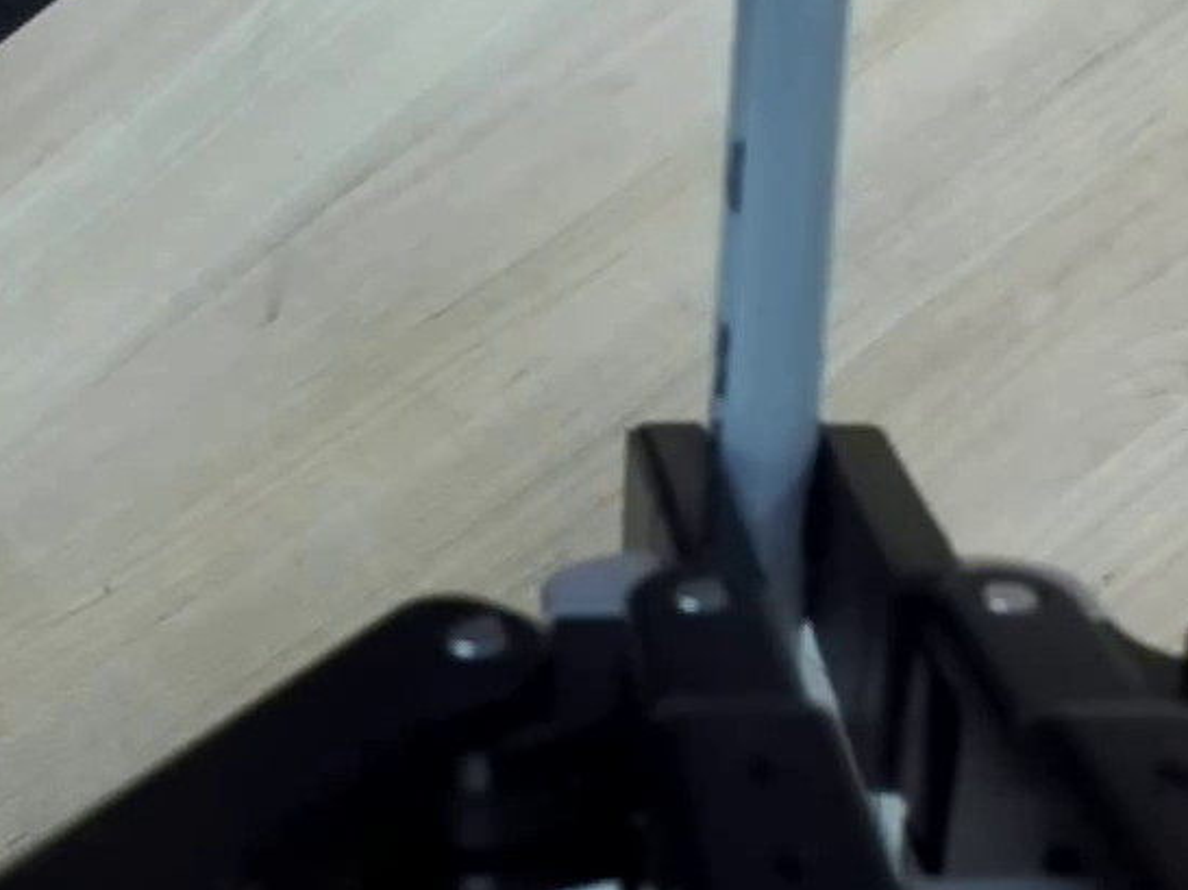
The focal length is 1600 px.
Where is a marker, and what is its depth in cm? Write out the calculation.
Location: (784, 196)
Endpoints: (721, 235), (832, 243)
Apparent size = sqrt((832 - 721)**2 + (243 - 235)**2) = 111 px
Real size ~ 1.1 cm
Depth = focal length * real size / apparent size = 1600 * 1.1 / 111 = 15.9 cm
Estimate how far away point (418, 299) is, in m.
0.307
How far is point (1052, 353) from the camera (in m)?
0.296
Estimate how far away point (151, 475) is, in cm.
30.9
